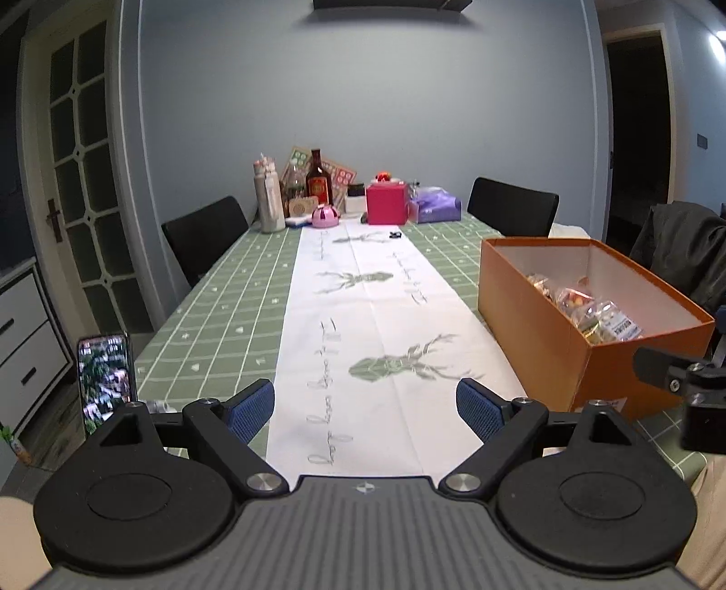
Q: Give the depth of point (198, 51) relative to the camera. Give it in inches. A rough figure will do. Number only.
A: 37
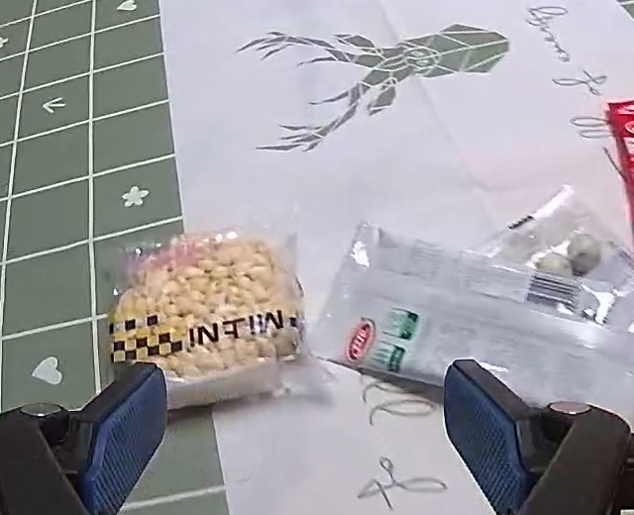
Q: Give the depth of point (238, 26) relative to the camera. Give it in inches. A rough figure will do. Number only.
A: 18
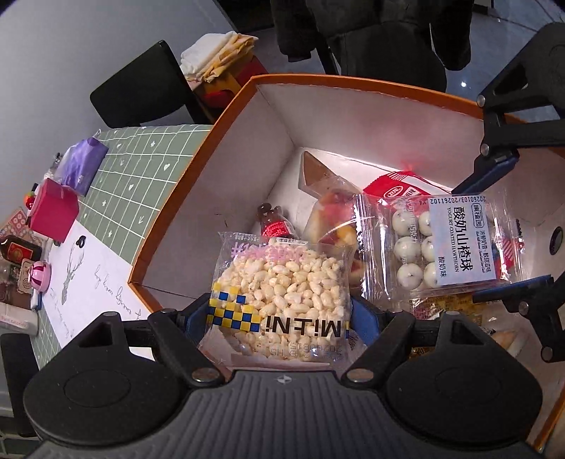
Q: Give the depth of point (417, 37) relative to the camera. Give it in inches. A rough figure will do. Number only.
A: 15
